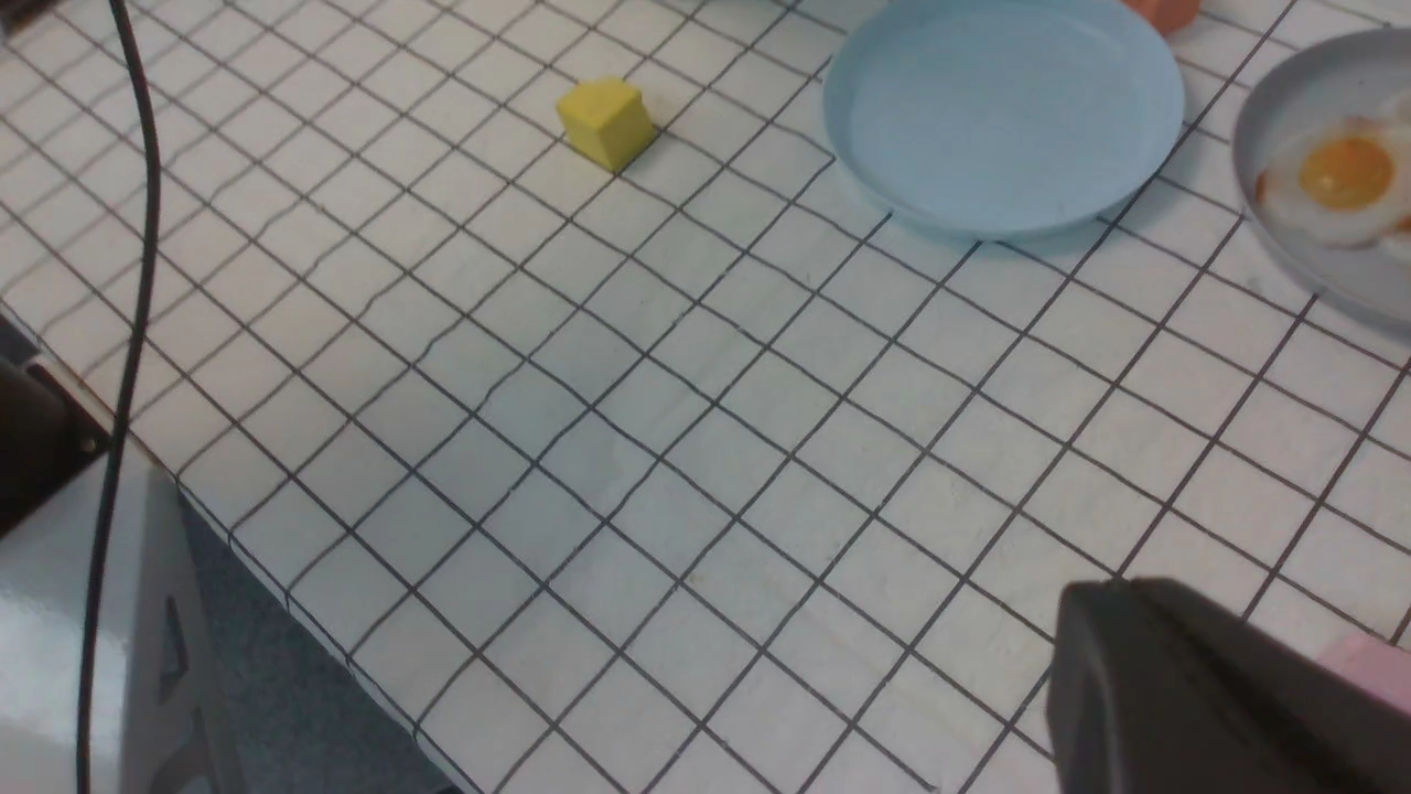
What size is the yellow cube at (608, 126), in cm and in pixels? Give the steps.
Actual size ≈ 4.9 cm
Edges: (591, 80), (623, 166)
Size in the image = √((623 − 591)² + (166 − 80)²) = 92 px
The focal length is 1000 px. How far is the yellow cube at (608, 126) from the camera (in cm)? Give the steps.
Distance = focal length × actual size ÷ size in the image = 1000 × 4.9 ÷ 92 = 53.3 cm
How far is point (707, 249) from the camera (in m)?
0.54
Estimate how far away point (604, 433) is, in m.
0.49
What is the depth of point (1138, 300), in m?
0.49
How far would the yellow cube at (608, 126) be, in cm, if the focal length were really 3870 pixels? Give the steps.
Distance = focal length × actual size ÷ size in the image = 3870 × 4.9 ÷ 92 = 206.1 cm
